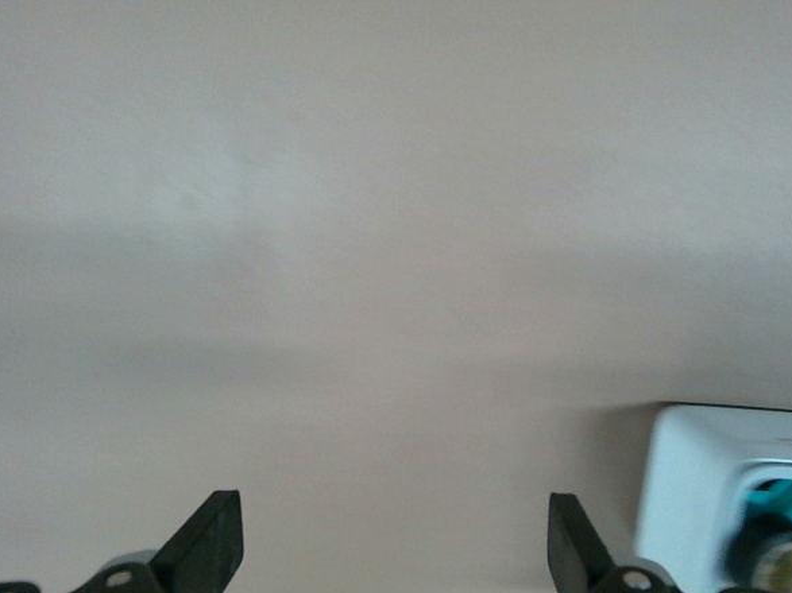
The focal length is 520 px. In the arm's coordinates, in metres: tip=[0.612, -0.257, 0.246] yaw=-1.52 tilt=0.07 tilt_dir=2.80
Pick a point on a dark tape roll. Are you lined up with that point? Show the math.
Dark tape roll: at (772, 555)
Spot straight below the gripper: (423, 360)
Offset right in the picture ≈ 0.200 m
Offset up in the picture ≈ -0.089 m
Picture right, in the arm's axes = (cos(yaw), sin(yaw)) = (cos(-1.52), sin(-1.52)) = (0.051, -0.999)
Picture up, in the arm's axes = (-sin(yaw), cos(yaw)) = (0.999, 0.051)
Move = offset right · picture right + offset up · picture up = 0.200 · (0.051, -0.999) + (-0.089) · (0.999, 0.051) = (-0.079, -0.204) m
Goal = tip + move = (0.612, -0.257) + (-0.079, -0.204) = (0.533, -0.461) m
Length of the move = √((-0.079)² + (-0.204)²) = 0.219 m
Lined up (within 0.02 m)? 0.219 ≥ 0.02, so no
